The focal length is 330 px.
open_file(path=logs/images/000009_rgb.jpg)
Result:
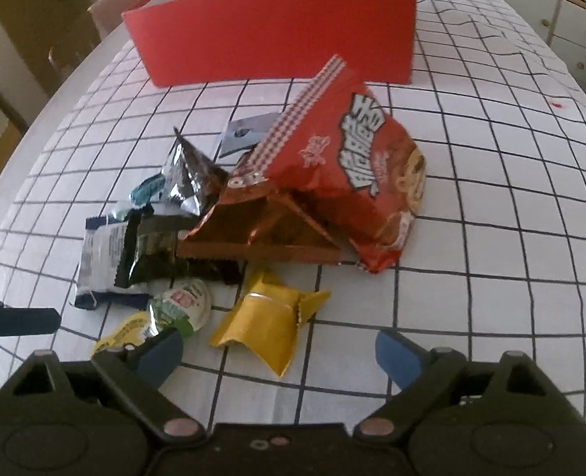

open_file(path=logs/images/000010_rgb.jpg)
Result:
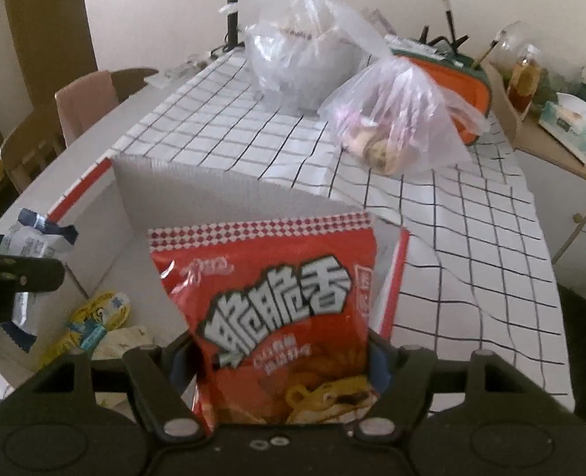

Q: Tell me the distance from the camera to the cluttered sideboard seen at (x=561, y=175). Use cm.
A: 52.8 centimetres
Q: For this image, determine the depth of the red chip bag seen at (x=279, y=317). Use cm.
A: 10.5 centimetres
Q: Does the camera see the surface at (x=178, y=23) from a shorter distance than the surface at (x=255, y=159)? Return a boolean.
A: false
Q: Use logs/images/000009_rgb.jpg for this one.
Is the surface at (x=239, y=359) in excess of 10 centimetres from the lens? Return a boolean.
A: true
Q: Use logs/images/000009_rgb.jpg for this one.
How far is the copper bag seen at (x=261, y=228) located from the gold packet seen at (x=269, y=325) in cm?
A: 5.0 centimetres
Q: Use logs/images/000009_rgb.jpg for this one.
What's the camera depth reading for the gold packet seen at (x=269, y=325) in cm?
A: 16.6 centimetres
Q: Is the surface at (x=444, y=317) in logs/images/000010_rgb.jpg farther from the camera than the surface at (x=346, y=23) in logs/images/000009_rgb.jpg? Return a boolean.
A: true
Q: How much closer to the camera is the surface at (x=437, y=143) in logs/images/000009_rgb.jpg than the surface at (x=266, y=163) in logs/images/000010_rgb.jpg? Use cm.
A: 20.7 centimetres
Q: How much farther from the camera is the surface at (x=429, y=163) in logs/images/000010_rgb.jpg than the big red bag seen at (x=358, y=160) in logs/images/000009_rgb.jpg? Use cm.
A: 24.2 centimetres
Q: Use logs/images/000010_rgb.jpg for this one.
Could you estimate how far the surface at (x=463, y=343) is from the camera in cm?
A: 27.9 centimetres
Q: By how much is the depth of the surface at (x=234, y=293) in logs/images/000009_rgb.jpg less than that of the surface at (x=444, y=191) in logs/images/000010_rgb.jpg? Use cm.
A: 23.1 centimetres
